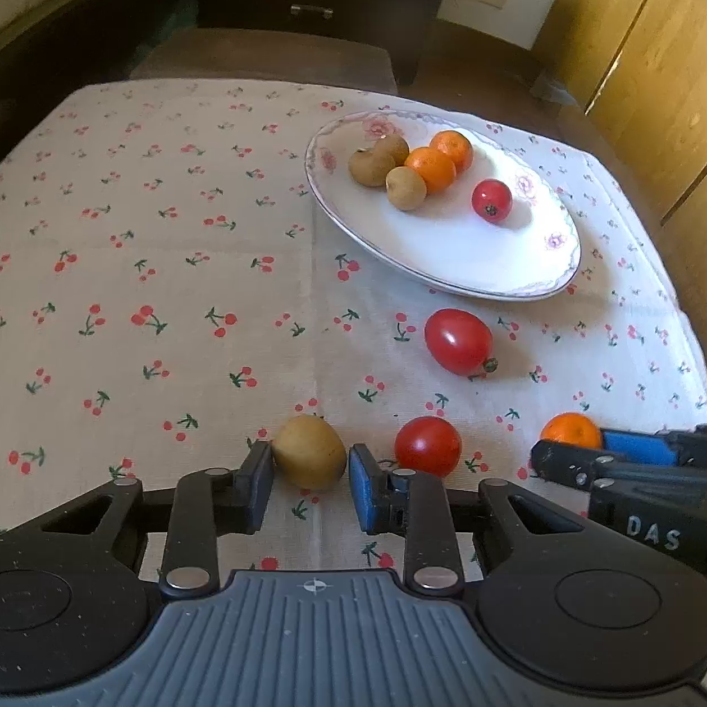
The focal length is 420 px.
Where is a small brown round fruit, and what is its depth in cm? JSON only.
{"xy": [310, 441], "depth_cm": 14.8}
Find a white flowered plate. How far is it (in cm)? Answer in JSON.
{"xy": [456, 252], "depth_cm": 24.4}
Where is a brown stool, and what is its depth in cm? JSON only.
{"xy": [271, 56], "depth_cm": 37.2}
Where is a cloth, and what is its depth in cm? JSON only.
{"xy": [119, 247], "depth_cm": 21.6}
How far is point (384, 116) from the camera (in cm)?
27.5
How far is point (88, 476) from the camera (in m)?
0.156
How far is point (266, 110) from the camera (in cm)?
31.4
